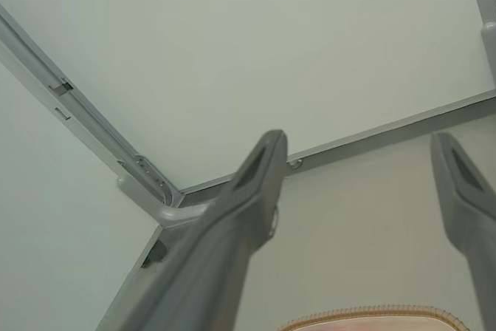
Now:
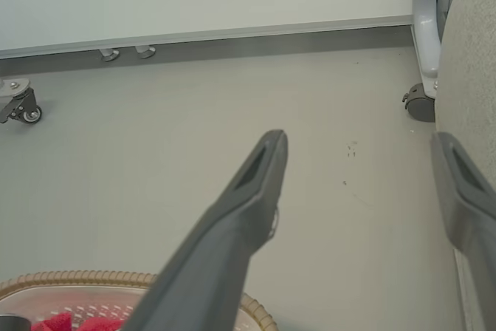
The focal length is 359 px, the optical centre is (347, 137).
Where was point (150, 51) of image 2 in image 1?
[299, 162]
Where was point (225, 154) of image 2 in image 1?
[377, 228]
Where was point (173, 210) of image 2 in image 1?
[350, 277]
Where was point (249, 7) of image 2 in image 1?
[369, 116]
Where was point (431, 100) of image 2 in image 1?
out of view
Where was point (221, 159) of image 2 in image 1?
[375, 233]
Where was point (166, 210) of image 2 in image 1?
[345, 277]
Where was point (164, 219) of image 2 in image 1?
[346, 284]
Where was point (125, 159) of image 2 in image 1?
[304, 246]
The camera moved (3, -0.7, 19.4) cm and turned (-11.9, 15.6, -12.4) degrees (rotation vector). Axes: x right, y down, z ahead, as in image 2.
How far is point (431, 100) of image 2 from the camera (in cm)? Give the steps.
Same point in image 1: out of view, so can't triangulate
Depth ≈ 57.7 cm
